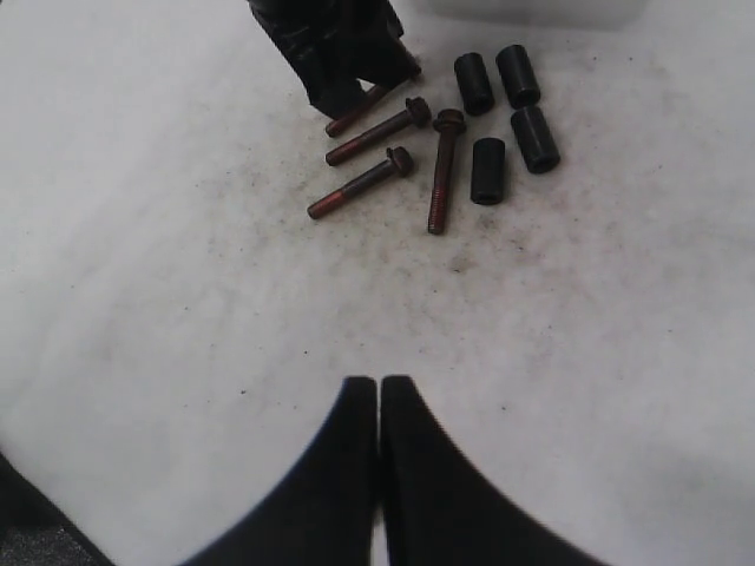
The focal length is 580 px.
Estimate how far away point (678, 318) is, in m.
0.266
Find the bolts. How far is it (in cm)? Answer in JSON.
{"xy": [442, 171], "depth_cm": 33.3}
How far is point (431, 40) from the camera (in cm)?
38.3
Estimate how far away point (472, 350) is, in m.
0.301
